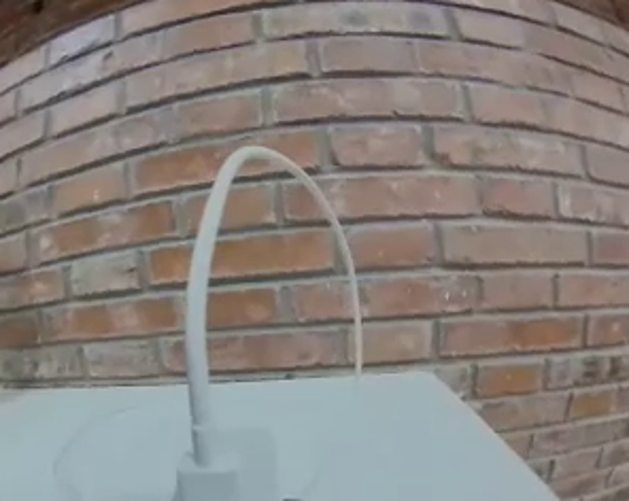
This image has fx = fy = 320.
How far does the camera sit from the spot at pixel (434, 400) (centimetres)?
roughly 31.2 centimetres
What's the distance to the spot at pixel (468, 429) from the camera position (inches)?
roughly 9.8 inches
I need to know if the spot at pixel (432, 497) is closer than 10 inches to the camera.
yes
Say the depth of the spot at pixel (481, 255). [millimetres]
roughly 410 millimetres
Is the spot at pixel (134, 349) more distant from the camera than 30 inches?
no
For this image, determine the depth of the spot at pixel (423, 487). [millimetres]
roughly 178 millimetres
